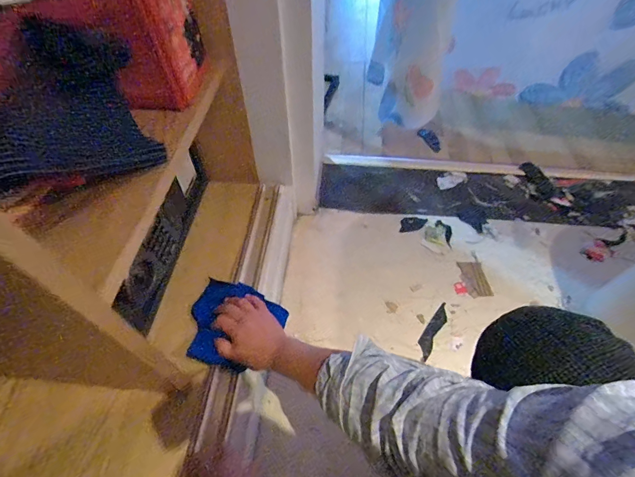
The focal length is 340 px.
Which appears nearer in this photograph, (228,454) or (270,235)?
(228,454)

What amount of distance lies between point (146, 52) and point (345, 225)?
0.599 meters

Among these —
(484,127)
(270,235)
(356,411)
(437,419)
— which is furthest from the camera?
(484,127)

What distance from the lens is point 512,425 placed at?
0.224 m

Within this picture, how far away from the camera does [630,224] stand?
35.07 inches

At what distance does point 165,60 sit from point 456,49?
47.60 inches

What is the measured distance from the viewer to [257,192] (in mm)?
784

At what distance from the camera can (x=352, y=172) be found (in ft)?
3.339

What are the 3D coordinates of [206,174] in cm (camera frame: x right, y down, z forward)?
(-24.4, -14.1, 74.3)

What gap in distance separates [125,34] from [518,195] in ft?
3.164

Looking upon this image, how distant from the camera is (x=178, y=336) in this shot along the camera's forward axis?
0.583 meters

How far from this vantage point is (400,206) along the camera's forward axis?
959 mm

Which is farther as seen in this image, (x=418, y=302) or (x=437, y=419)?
(x=418, y=302)

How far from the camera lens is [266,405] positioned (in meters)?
0.631

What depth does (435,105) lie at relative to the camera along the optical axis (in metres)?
0.970

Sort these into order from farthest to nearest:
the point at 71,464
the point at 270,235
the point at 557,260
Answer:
the point at 557,260
the point at 270,235
the point at 71,464

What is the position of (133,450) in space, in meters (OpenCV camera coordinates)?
(-0.263, 0.303, 0.485)

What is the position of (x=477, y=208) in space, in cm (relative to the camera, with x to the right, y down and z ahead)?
(44.2, -8.2, 93.4)

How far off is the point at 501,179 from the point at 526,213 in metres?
0.125

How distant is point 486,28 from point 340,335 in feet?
3.403

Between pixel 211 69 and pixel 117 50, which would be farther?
pixel 211 69

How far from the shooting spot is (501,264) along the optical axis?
0.815m

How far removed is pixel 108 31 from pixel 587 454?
52.7cm
